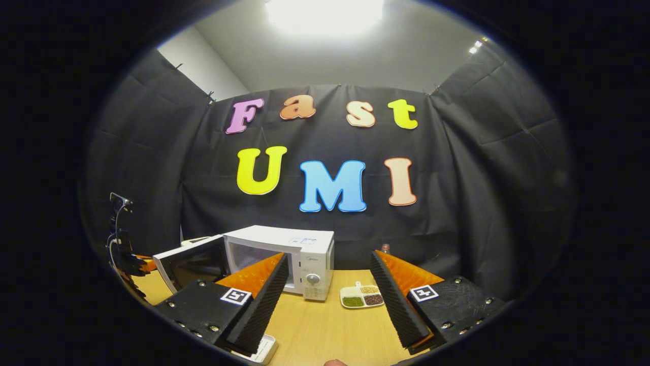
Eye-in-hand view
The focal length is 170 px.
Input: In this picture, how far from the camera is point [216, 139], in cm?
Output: 90.9 cm.
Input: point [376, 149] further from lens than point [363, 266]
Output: Yes.
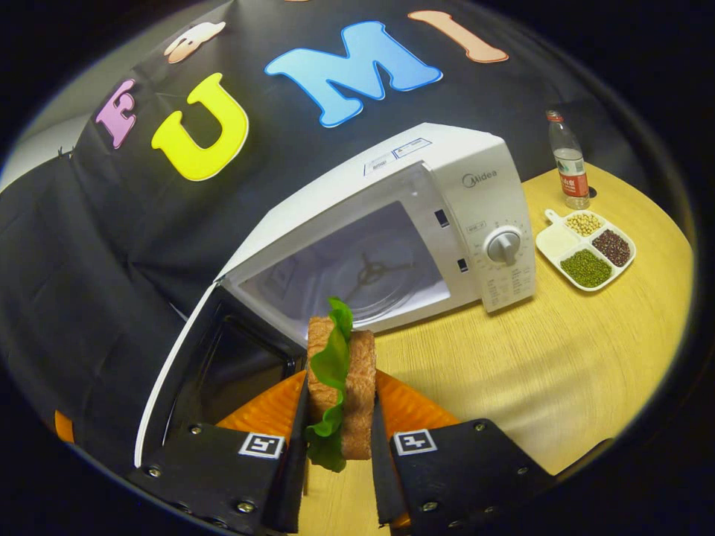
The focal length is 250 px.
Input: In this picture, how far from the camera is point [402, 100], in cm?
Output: 40.3 cm.
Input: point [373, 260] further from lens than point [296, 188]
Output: No.
